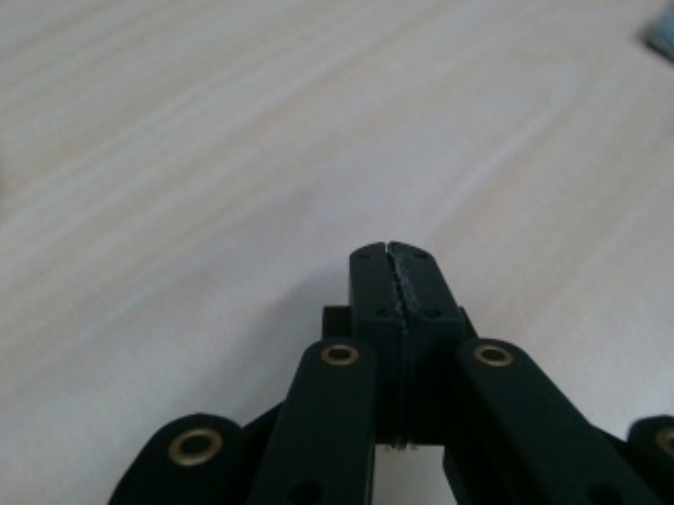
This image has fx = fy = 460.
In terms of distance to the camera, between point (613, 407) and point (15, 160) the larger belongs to point (15, 160).
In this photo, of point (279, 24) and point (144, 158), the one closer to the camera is point (144, 158).
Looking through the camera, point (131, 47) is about 0.163 metres away.
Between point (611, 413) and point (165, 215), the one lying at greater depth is point (165, 215).
